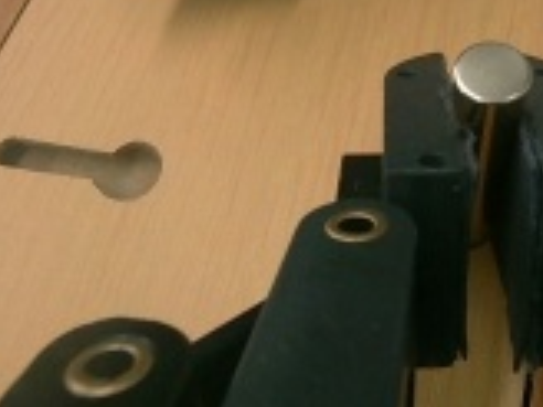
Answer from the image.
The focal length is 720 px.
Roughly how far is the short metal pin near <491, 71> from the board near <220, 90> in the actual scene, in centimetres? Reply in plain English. Looks like 5.4cm.
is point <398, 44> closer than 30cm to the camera Yes.
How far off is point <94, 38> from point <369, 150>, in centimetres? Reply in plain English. roughly 6.0cm
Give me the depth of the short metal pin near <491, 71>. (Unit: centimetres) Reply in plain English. 9.1cm from the camera.
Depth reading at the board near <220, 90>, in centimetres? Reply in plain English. That's 13.0cm.
